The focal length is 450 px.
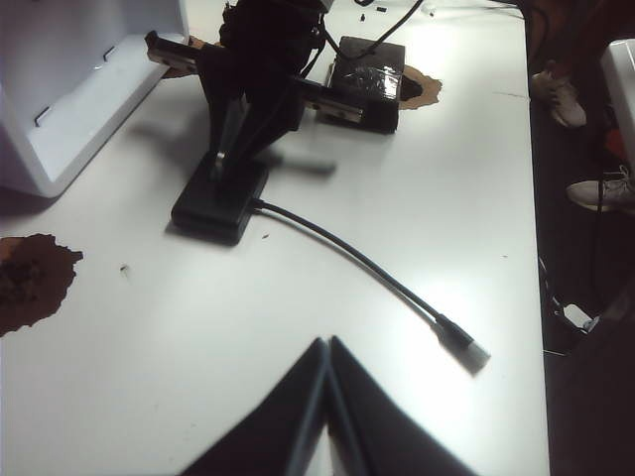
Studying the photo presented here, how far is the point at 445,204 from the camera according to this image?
0.370m

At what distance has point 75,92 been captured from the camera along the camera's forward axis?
40.8 cm

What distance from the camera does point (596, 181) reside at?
4.521 feet

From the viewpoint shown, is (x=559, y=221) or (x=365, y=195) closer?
(x=365, y=195)

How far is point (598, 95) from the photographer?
4.968 ft

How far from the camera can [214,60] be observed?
0.318m

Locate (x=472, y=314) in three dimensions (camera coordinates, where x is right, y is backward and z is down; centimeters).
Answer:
(9.9, -30.5, 5.1)

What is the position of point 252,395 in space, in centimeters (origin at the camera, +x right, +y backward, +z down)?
(-4.5, -27.6, 9.5)

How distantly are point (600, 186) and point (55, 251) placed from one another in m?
1.420

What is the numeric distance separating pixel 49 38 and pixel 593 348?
981 millimetres

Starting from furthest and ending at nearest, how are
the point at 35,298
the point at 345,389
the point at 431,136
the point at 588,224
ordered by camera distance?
the point at 588,224
the point at 431,136
the point at 35,298
the point at 345,389

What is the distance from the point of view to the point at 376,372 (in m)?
0.277

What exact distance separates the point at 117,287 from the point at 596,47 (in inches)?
60.23

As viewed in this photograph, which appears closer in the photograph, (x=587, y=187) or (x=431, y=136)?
(x=431, y=136)

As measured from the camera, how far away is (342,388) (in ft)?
0.256

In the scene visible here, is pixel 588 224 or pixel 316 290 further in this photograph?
pixel 588 224

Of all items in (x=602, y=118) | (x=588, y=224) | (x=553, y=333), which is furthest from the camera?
(x=602, y=118)

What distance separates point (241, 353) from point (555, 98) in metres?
1.541

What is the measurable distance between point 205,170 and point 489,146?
258 millimetres

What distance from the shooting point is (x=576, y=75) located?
4.970 feet

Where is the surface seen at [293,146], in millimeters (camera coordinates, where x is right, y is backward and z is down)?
(-29, -400, -83)

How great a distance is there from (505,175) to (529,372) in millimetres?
184

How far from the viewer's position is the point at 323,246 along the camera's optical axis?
335 millimetres
